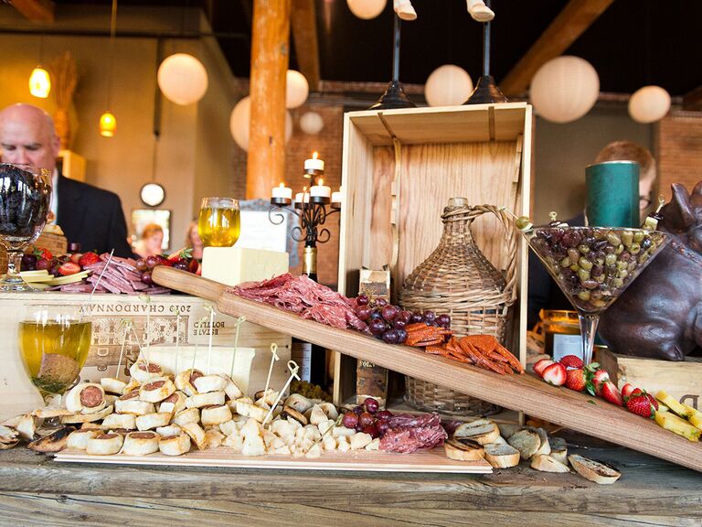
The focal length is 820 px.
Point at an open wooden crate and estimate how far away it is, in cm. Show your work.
Location: (421, 190)
Opposite edges: (334, 396), (509, 102)
Size in pixels = √((509 − 334)² + (396 − 102)²) = 342 px
Real size ≈ 59.7 cm
Depth = focal length × real size / size in pixels = 820 × 59.7 / 342 = 143.1 cm
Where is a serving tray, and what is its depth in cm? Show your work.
Location: (296, 465)
Opposite edges: (55, 457), (490, 468)
Size in pixels = √((490 − 55)² + (468 − 457)²) = 435 px
Real size ≈ 52.1 cm
Depth = focal length × real size / size in pixels = 820 × 52.1 / 435 = 98.2 cm
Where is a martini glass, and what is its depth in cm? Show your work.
Location: (593, 266)
Opposite edges: (557, 283), (664, 233)
Size in pixels = √((664 − 557)² + (283 − 233)²) = 118 px
Real size ≈ 15.9 cm
Depth = focal length × real size / size in pixels = 820 × 15.9 / 118 = 110.5 cm
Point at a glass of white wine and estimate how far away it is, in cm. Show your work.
Location: (54, 346)
Opposite edges: (48, 403), (58, 305)
Size in pixels = √((58 − 48)² + (403 − 305)²) = 99 px
Real size ≈ 12.8 cm
Depth = focal length × real size / size in pixels = 820 × 12.8 / 99 = 106.0 cm
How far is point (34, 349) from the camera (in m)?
1.044
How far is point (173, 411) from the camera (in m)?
1.025
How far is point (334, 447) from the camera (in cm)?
102.1
